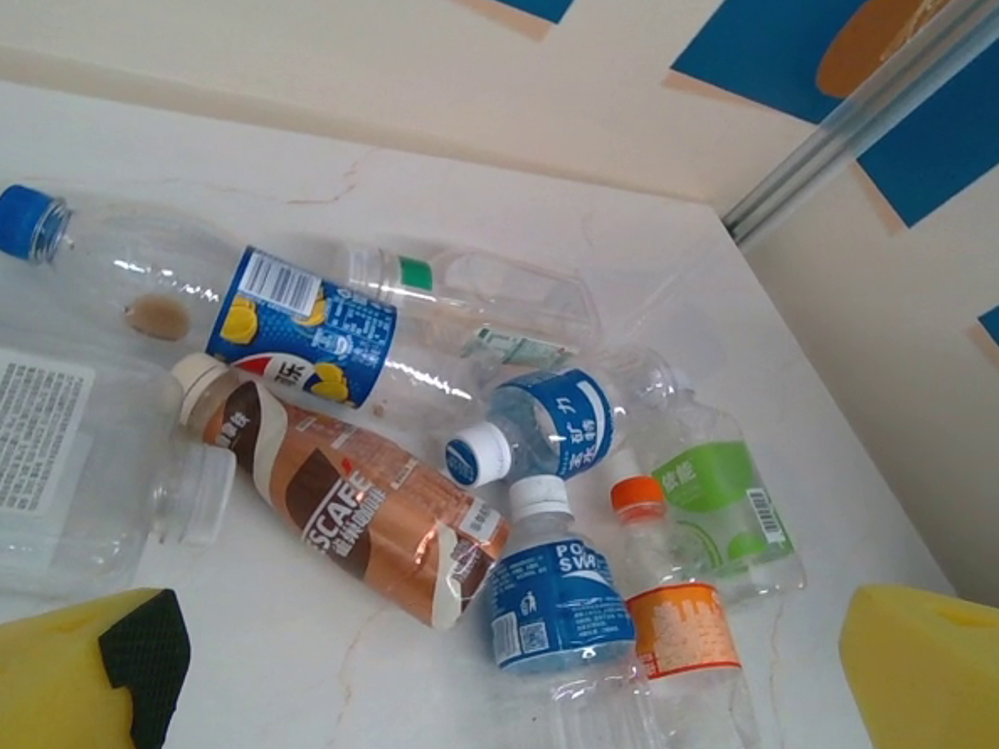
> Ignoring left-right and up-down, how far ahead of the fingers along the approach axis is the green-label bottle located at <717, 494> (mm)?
~261 mm
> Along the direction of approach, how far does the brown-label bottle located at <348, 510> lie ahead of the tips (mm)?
~150 mm
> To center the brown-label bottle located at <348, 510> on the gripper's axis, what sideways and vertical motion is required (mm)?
left: 65 mm, down: 95 mm
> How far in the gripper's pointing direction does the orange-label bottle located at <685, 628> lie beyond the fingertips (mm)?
~169 mm
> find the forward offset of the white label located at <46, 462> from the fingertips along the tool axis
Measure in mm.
~116 mm
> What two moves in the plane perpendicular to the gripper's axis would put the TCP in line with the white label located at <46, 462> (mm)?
left: 156 mm, down: 50 mm
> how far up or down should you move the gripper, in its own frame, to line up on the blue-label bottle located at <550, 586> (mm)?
down: 141 mm
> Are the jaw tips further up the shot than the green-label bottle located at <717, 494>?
no
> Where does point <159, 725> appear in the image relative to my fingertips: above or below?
below
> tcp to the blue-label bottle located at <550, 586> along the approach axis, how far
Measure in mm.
~155 mm
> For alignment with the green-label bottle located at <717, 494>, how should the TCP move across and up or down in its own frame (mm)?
right: 128 mm, down: 166 mm
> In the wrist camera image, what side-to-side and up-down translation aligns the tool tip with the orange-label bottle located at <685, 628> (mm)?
right: 88 mm, down: 180 mm
